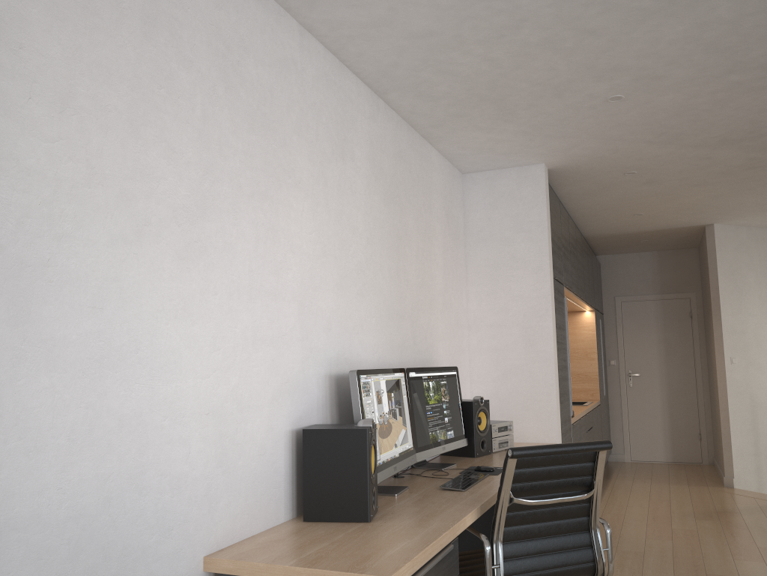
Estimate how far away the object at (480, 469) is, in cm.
342.3
